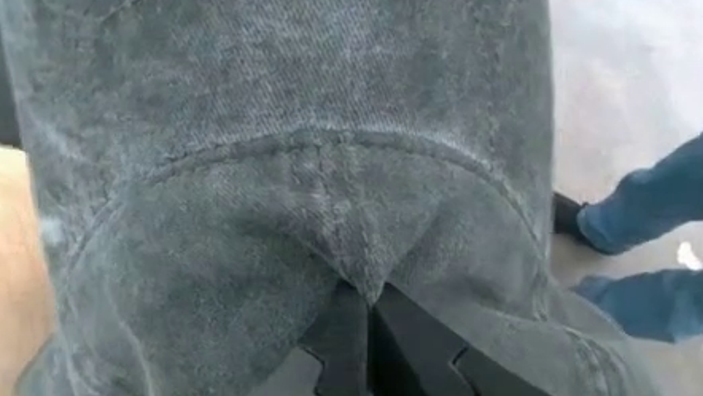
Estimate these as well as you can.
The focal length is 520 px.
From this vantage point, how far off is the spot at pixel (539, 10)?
roughly 13.3 centimeters

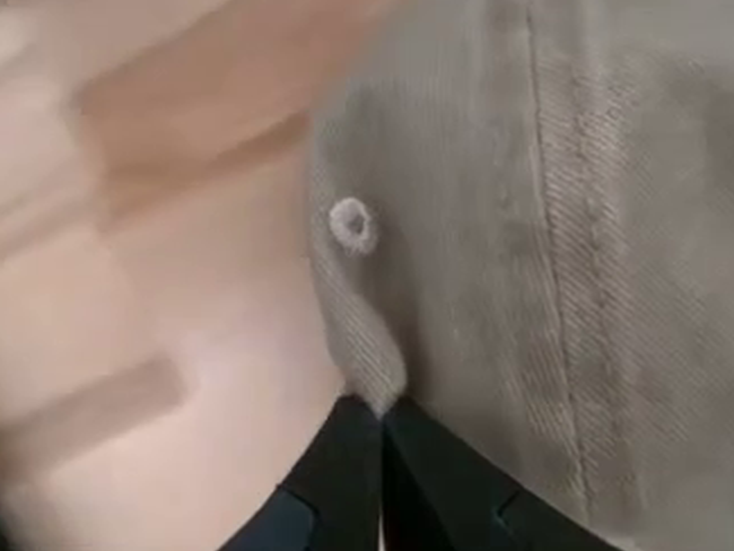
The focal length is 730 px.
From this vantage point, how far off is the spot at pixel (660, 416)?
roughly 11.7 centimeters

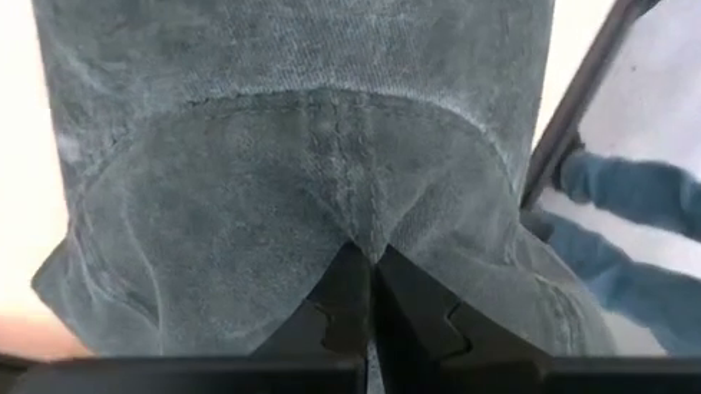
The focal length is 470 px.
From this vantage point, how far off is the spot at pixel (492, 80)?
roughly 12.5 centimeters

